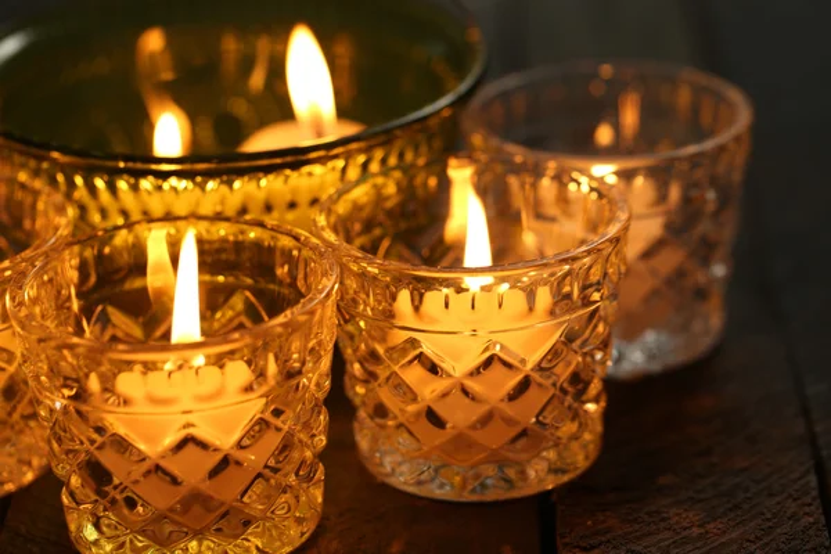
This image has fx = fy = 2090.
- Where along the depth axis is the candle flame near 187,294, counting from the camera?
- ~0.47 metres
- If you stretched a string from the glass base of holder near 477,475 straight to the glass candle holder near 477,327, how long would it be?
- ~0.04 metres
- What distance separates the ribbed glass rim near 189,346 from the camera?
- ~0.42 metres
